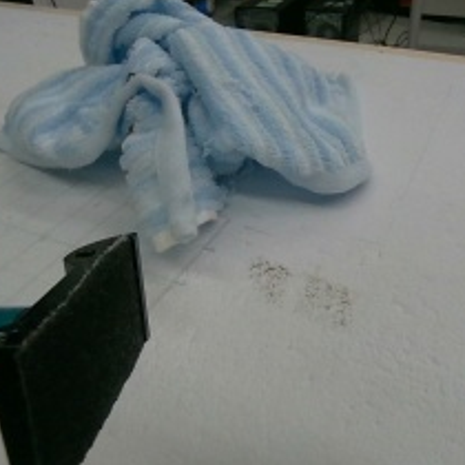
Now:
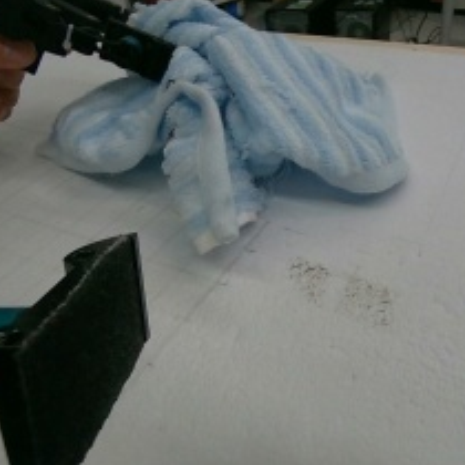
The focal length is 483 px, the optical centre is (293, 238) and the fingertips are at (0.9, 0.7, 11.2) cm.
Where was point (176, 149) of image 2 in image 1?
[134, 144]
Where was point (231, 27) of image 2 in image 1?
[195, 21]
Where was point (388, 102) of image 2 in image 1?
[353, 103]
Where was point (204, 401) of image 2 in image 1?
[158, 404]
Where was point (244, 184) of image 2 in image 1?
[205, 182]
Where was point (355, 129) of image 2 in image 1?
[319, 129]
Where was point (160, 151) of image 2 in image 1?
[118, 146]
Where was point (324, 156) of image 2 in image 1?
[286, 155]
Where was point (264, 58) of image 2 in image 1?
[228, 54]
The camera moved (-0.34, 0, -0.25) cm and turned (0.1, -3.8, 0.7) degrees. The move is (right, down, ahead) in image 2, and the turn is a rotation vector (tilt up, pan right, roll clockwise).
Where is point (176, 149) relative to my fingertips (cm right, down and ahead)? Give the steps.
Match in image 1: (134, 144)
Lens distortion: small
With the camera's turn undone = (134, 144) rotated by (-0.1, 3.8, -0.7) degrees = (168, 148)
Shift in x = 168 - 176 = -8 px, too small to triangulate
Estimated depth ≈ 22.2 cm
Right of the camera = (x - centre x) * depth / focal length = (176 - 293) * 22.2 / 483 = -5.4 cm
Down from the camera = (y - centre y) * depth / focal length = (149 - 238) * 22.2 / 483 = -4.1 cm
Offset = (right, down, depth) - fingertips = (-5.4, -4.1, 22.2) - (0.9, 0.7, 11.2) = (-6.3, -4.8, 11.0) cm
Between the fingers? no
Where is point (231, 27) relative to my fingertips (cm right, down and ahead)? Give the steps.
Match in image 1: (195, 21)
Lens distortion: small
With the camera's turn undone = (195, 21) rotated by (-0.1, 3.8, -0.7) degrees = (225, 25)
Shift in x = 225 - 231 = -6 px, too small to triangulate
Estimated depth ≈ 27.1 cm
Right of the camera = (x - centre x) * depth / focal length = (231 - 293) * 27.1 / 483 = -3.5 cm
Down from the camera = (y - centre y) * depth / focal length = (27 - 238) * 27.1 / 483 = -11.8 cm
Offset = (right, down, depth) - fingertips = (-3.5, -11.8, 27.1) - (0.9, 0.7, 11.2) = (-4.4, -12.5, 15.9) cm
Between the fingers? no
